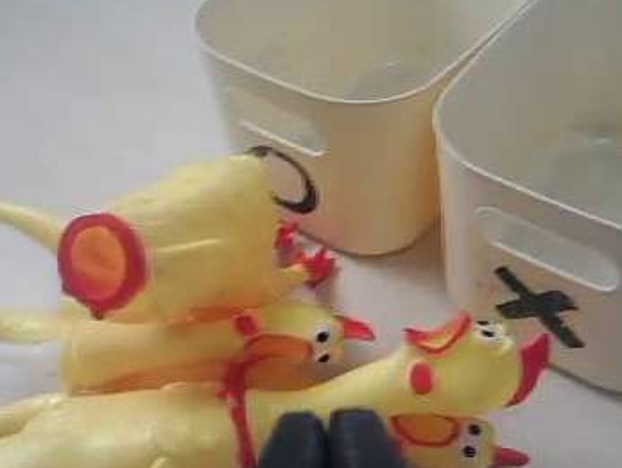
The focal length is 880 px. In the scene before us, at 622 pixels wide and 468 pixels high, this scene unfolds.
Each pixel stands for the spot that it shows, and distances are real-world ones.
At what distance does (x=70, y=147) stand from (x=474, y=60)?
1.161 feet

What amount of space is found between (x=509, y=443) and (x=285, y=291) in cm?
15.2

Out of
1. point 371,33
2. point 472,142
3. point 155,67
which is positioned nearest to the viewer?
point 472,142

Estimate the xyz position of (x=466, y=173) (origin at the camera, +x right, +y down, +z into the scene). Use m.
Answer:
(0.080, -0.031, 0.452)

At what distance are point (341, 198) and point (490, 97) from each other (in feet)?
0.366

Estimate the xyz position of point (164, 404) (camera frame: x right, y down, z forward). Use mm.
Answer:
(-73, 85, 440)

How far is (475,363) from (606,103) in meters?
0.309

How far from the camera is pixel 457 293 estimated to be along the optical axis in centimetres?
53.7

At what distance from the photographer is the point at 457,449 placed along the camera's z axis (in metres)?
0.444

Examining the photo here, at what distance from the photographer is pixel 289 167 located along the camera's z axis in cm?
57.4

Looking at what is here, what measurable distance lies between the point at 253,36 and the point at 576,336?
31.2 centimetres

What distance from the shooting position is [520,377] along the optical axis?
43.2cm

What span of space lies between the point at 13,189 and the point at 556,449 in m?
0.441

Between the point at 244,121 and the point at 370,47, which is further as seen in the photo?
the point at 370,47

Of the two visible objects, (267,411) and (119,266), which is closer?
(119,266)

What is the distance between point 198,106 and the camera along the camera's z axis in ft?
2.445

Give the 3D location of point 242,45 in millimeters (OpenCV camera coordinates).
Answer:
(-48, -133, 626)

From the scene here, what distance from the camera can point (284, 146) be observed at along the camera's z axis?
561mm

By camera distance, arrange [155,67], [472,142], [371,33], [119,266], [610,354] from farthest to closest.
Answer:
1. [155,67]
2. [371,33]
3. [472,142]
4. [610,354]
5. [119,266]

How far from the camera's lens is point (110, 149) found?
712 mm

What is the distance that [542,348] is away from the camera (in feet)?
1.424

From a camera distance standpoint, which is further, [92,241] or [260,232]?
[260,232]

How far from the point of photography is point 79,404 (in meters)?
0.452
